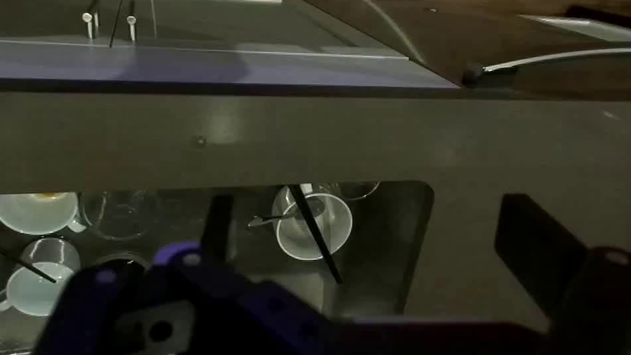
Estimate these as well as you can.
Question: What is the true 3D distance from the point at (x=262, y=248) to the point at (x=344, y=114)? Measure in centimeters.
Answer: 30.7 cm.

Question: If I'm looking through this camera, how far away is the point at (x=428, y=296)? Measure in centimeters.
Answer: 65.1 cm.

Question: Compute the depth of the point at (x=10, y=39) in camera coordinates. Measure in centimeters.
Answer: 50.6 cm.

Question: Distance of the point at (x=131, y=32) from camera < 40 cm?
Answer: No.

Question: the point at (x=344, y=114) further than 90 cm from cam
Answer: No.

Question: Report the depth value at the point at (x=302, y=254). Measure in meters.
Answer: 0.713 m.

